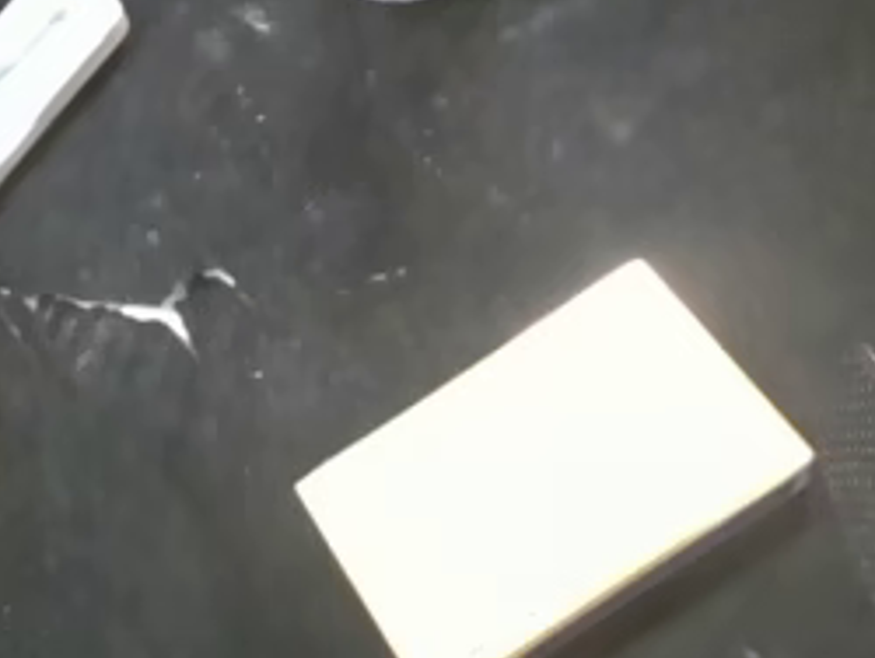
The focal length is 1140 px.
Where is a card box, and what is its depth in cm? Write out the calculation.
Position in the image: (558, 477)
Opposite edges: (366, 603), (729, 359)
Span in the image = √((729 − 366)² + (603 − 359)²) = 437 px
True span ≈ 9.6 cm
Depth = focal length × true span / span in the image = 1140 × 9.6 / 437 = 25.0 cm
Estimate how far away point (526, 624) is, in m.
0.240
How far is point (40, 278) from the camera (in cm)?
33.7
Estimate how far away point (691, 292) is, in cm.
27.6
